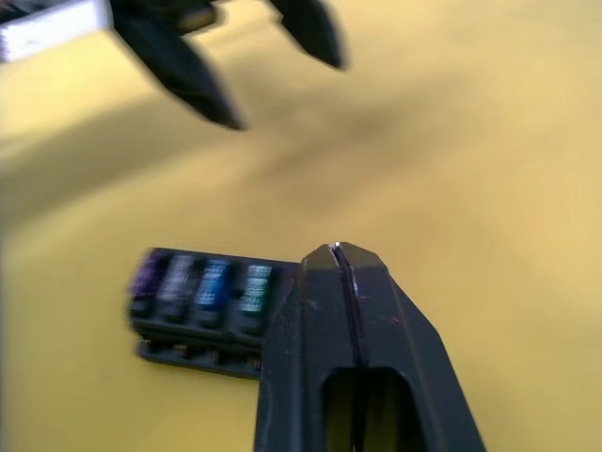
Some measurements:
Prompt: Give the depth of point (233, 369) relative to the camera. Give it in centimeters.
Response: 14.8 cm

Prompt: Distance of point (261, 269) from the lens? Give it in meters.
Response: 0.155 m

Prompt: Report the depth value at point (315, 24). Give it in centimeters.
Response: 18.7 cm

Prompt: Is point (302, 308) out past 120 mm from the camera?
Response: no

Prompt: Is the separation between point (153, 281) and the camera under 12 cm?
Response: no

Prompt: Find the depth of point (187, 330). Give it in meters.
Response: 0.145 m

